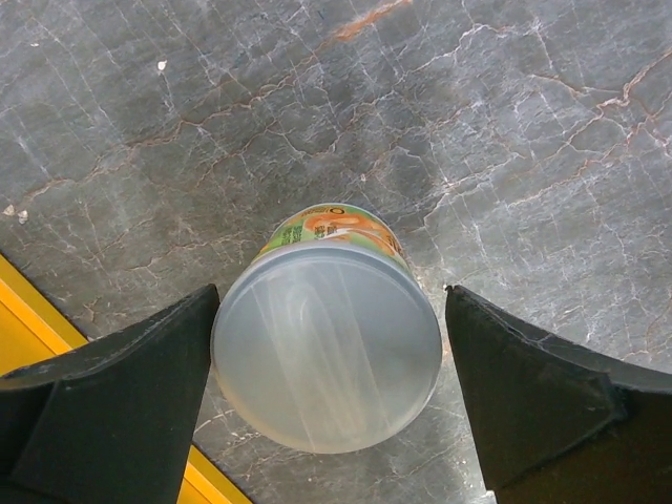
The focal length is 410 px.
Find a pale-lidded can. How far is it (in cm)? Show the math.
Pixel: (328, 335)
Edges: (220, 387), (419, 286)
Span in the image = sqrt((419 - 220)**2 + (387 - 286)**2) = 223 px
Real span ~ 7.3 cm
Distance = focal length * real span / span in the image = 410 * 7.3 / 223 = 13.4 cm
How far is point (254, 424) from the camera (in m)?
0.138
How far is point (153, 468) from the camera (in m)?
0.096
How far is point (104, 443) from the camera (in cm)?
7.5
